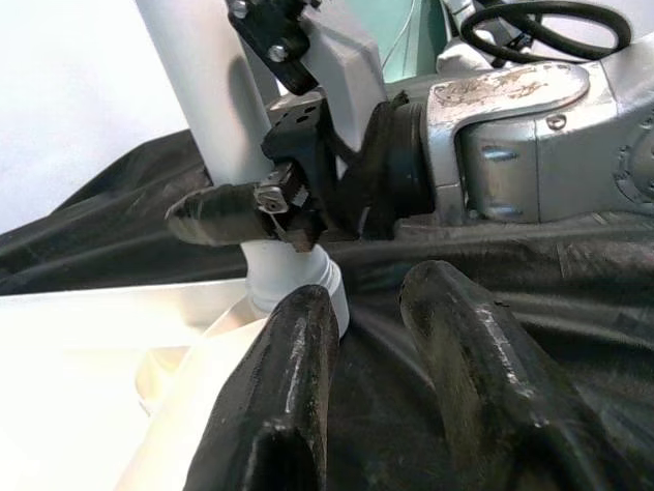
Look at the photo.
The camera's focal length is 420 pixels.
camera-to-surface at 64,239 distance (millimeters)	426
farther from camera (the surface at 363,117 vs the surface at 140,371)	surface at 140,371
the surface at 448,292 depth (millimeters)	82
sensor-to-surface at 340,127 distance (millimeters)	156
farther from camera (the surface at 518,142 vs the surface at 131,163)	surface at 131,163
